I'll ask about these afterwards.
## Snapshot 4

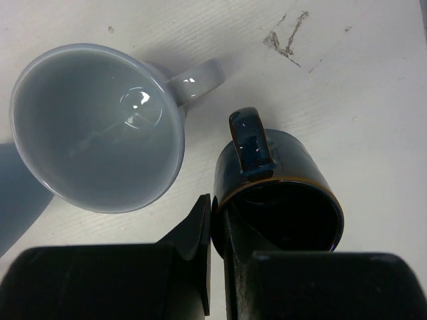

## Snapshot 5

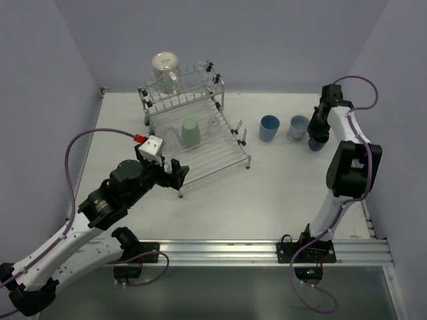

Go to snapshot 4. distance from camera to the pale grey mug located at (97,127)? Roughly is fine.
7 in.
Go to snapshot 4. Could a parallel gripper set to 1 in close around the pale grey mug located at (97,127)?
No.
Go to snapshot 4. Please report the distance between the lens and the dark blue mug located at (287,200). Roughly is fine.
7 in.
